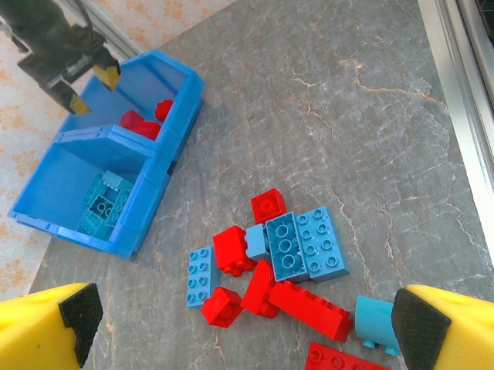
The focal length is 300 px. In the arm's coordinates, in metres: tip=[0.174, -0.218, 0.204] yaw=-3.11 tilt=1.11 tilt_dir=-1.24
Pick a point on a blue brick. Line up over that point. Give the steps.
Blue brick: pixel (287, 258)
Where the gripper would land: (377, 345)
Gap right in the image ≈ -0.064 m
Gap up in the image ≈ 0.078 m
Image right, in the arm's axes = (cos(yaw), sin(yaw)) = (cos(-3.11), sin(-3.11)) = (-1.000, -0.032)
Image up, in the arm's axes = (-sin(yaw), cos(yaw)) = (0.032, -1.000)
Move = gap right × image right + gap up × image up = -0.064 × (-1.000, -0.032) + 0.078 × (0.032, -1.000) = (0.066, -0.076) m
Target = tip + move = (0.174, -0.218) + (0.066, -0.076) = (0.240, -0.294) m
Length of the move = √(0.066² + (-0.076)²) = 0.101 m
Lined up before the move (within 0.02 m)? 0.101 ≥ 0.02, so no
